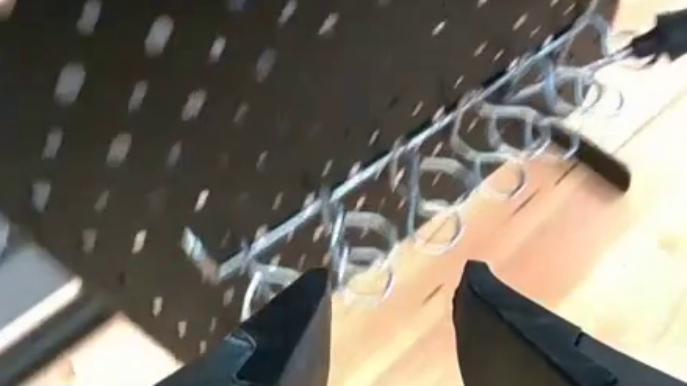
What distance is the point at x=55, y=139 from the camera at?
About 138 mm.
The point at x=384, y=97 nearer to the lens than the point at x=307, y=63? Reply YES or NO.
NO.
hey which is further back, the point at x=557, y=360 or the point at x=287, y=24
The point at x=287, y=24.
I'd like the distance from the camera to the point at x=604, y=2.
About 274 mm.
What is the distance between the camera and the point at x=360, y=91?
About 199 mm.
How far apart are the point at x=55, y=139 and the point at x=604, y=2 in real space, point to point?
About 274 mm.
